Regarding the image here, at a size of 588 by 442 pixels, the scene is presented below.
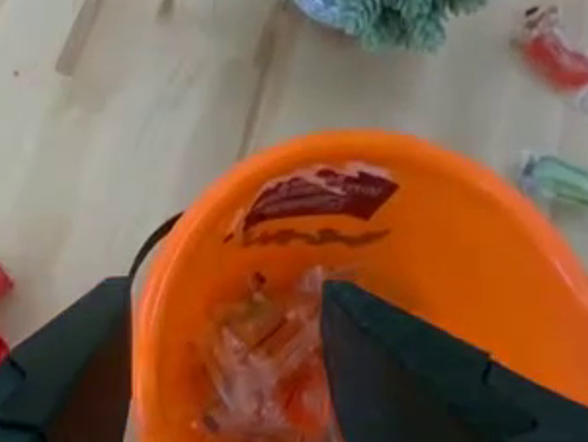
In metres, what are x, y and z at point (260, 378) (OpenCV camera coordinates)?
(-0.016, 0.069, 0.285)

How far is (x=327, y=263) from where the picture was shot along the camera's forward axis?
324mm

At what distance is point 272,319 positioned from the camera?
0.30 metres

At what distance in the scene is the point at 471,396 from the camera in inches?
2.84

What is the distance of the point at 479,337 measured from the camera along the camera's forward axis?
0.29m

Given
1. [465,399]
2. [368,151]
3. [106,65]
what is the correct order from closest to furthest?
1. [465,399]
2. [368,151]
3. [106,65]

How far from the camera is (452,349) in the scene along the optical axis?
84 mm

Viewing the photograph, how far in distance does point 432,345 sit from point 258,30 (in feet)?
1.10

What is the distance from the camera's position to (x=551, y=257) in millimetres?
247

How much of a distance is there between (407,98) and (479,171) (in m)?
0.17

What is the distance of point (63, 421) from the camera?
5.9 centimetres

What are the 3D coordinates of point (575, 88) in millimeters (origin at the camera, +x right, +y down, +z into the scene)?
(176, -85, 442)

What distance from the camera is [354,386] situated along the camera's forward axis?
0.311 ft

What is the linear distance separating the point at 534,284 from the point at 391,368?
0.622 ft

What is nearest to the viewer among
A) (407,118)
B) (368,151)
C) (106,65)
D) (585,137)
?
(368,151)

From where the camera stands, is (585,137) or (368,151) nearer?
(368,151)

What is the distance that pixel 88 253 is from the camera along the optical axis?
0.33 metres

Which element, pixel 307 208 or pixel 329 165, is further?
pixel 307 208

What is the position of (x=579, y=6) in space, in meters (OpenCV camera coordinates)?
(0.188, -0.145, 0.462)

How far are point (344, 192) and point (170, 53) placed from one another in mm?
166

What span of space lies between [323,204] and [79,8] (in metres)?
0.20

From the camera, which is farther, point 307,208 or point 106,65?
point 106,65

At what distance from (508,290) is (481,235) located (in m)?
0.03
